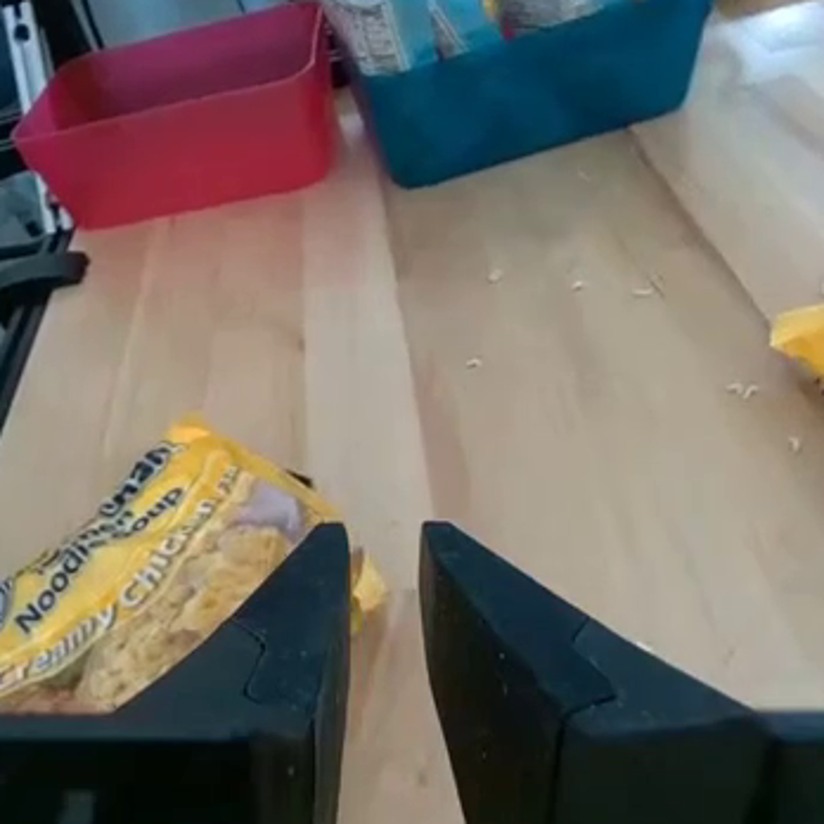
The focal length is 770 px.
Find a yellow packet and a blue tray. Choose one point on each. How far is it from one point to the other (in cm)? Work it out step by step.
Yellow packet: at (74, 631), depth ~ 23.2 cm
Blue tray: at (590, 74), depth ~ 39.9 cm
Offset across the image ~ 32.5 cm
Depth offset = 39.9 - 23.2 = 16.7 cm
Total distance = sqrt(offset across the image**2 + depth offset**2) = sqrt(32.5**2 + 16.7**2) = 36.5 cm
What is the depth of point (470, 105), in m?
0.398
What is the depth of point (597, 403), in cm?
28.9
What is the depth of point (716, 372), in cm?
28.5
